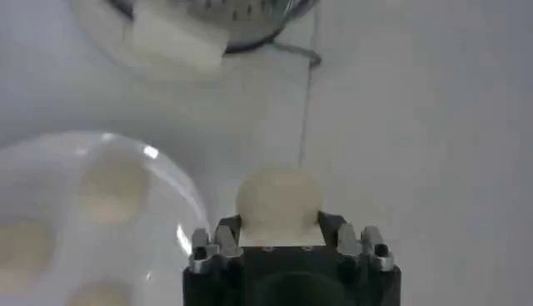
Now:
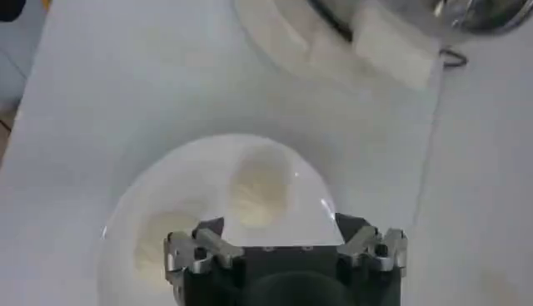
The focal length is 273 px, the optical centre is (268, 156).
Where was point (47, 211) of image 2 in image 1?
out of view
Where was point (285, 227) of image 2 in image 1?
[163, 199]
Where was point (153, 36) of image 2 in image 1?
out of view
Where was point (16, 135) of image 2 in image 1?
out of view
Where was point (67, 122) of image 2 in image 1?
out of view
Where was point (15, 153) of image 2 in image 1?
out of view
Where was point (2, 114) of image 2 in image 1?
out of view
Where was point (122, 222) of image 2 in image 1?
out of view
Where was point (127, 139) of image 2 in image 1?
out of view
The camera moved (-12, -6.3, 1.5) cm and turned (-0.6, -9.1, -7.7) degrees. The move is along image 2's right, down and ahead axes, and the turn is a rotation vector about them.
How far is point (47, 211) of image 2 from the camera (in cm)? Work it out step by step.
Same point in image 1: out of view, so can't triangulate
Depth by eye ≈ 29.5 cm
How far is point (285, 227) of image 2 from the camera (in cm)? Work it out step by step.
Same point in image 1: (163, 199)
Lens distortion: small
With the camera's turn undone = (163, 199) rotated by (0.6, 9.1, 7.7) degrees = (206, 183)
Shift in x = 206 - 285 = -79 px
Pixels from centre = 206 - 268 = -62 px
Depth = (focal length · move right - pixels from centre · move ahead) / shift = (273 · (-12) - (-62) · 1.5) / (-79) = (-3276 - (-93)) / (-79) = -3183 / (-79) = 40.3 cm
